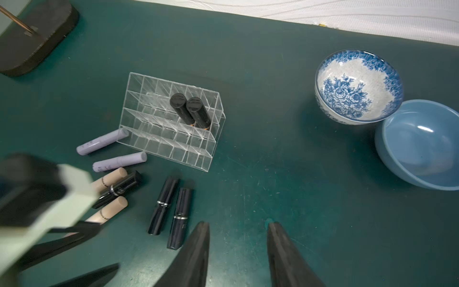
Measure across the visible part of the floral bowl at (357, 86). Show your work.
Real span ≈ 12.7 cm
Opposite edges: (315, 92), (400, 80)
Apparent span = √((400 − 315)² + (92 − 80)²) = 86 px
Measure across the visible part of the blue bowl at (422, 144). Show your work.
Real span ≈ 11.8 cm
Opposite edges: (416, 99), (416, 185)
Apparent span = 185 − 99 = 86 px
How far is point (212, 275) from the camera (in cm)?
22.2
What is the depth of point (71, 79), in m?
0.352
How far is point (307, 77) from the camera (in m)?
0.311
